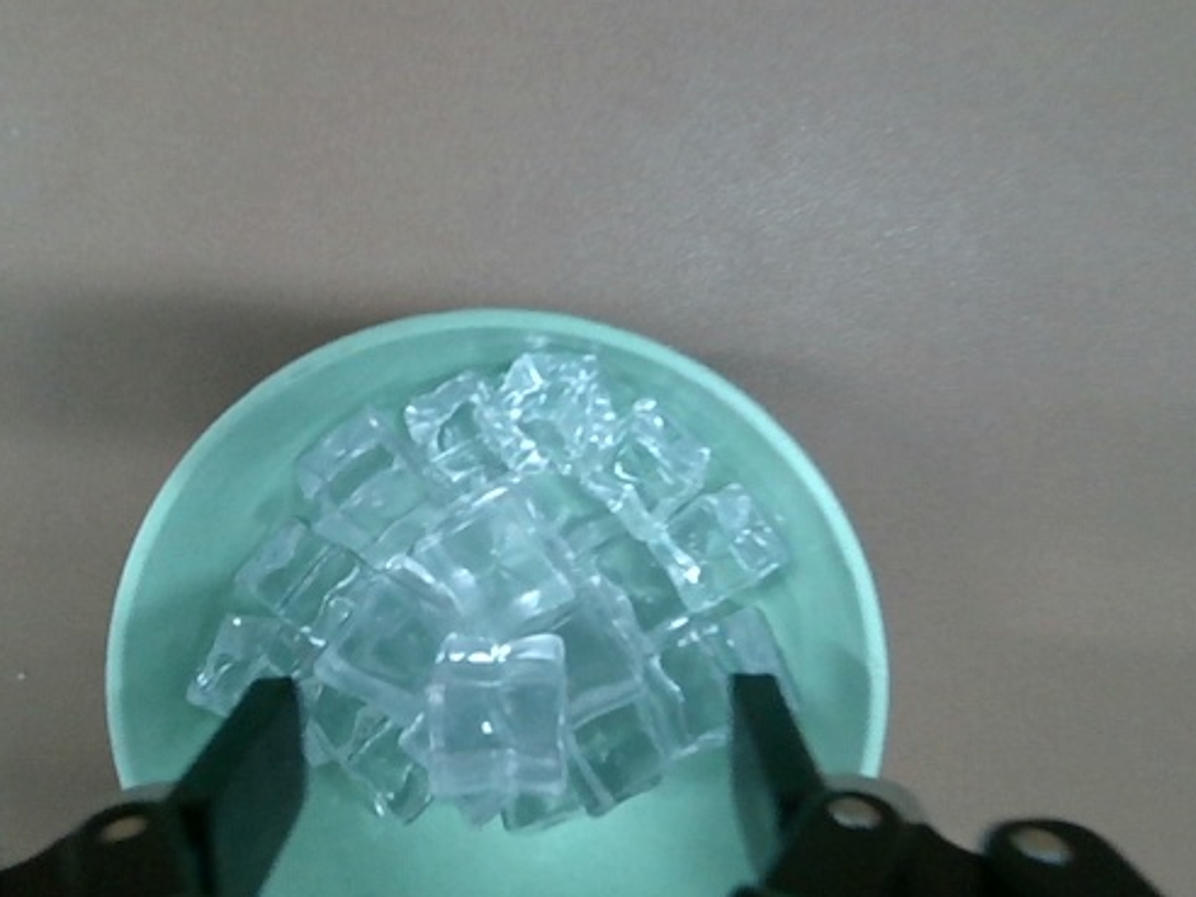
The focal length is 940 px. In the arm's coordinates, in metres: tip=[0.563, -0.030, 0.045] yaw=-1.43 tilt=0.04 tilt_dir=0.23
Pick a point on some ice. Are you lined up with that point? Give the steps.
Ice: pixel (523, 538)
Where the gripper would land: (520, 669)
Gap right in the picture: about 0.001 m
Gap up in the picture: about 0.024 m
Picture right, in the arm's axes = (cos(yaw), sin(yaw)) = (cos(-1.43), sin(-1.43)) = (0.140, -0.990)
Picture up, in the arm's axes = (-sin(yaw), cos(yaw)) = (0.990, 0.140)
Move = gap right * picture right + gap up * picture up = 0.001 * (0.140, -0.990) + 0.024 * (0.990, 0.140) = (0.024, 0.002) m
Goal = tip + move = (0.563, -0.030) + (0.024, 0.002) = (0.587, -0.028) m
Length of the move = sqrt(0.024^2 + 0.002^2) = 0.024 m
Lined up (within 0.02 m)? 0.024 >= 0.02, so no
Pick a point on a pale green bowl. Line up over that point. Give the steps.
Pale green bowl: pixel (815, 511)
Where the gripper would land: (520, 669)
Gap right in the picture: about 0.051 m
Gap up in the picture: about 0.035 m
Picture right, in the arm's axes = (cos(yaw), sin(yaw)) = (cos(-1.43), sin(-1.43)) = (0.140, -0.990)
Picture up, in the arm's axes = (-sin(yaw), cos(yaw)) = (0.990, 0.140)
Move = gap right * picture right + gap up * picture up = 0.051 * (0.140, -0.990) + 0.035 * (0.990, 0.140) = (0.042, -0.046) m
Goal = tip + move = (0.563, -0.030) + (0.042, -0.046) = (0.605, -0.076) m
Length of the move = sqrt(0.042^2 + (-0.046)^2) = 0.062 m
Lined up already (within 0.02 m)? 0.062 >= 0.02, so no
